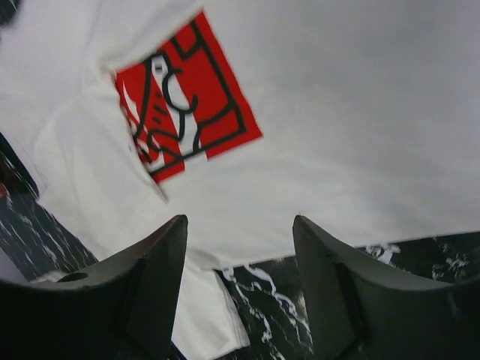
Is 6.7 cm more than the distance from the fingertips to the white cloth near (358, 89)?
no
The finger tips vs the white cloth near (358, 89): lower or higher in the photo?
lower
